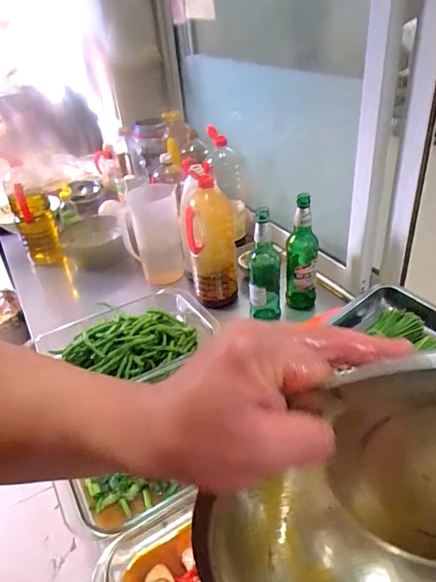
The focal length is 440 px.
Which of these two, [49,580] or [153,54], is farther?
[153,54]

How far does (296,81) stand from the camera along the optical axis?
132.5cm

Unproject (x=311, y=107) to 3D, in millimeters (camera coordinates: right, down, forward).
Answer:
(303, -598, 1429)

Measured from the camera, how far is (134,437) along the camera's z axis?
0.237m

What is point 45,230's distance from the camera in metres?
1.237

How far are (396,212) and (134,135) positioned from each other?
867 mm

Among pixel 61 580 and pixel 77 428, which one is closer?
pixel 77 428

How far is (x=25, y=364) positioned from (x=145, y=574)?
41.4 cm

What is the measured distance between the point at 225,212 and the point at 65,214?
65.1 cm

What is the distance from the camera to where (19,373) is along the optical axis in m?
0.295

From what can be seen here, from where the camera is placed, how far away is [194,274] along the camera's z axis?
3.419 ft

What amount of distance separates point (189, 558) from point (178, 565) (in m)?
0.018

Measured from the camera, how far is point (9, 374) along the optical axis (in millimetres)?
297

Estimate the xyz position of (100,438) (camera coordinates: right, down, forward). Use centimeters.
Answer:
(-6.6, 8.3, 24.7)

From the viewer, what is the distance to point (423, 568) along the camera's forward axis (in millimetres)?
382

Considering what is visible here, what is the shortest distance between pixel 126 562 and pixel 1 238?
122.7 cm

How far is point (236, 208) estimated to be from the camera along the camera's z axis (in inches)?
48.04

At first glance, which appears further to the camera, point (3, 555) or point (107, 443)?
point (3, 555)

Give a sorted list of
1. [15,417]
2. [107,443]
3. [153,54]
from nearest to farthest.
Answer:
[107,443]
[15,417]
[153,54]

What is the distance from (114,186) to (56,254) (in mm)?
361

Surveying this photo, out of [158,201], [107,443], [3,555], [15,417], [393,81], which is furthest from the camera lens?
[3,555]

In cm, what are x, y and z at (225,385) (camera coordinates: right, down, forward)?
(0.4, 4.6, 21.6)

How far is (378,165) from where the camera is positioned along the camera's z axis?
2.859ft
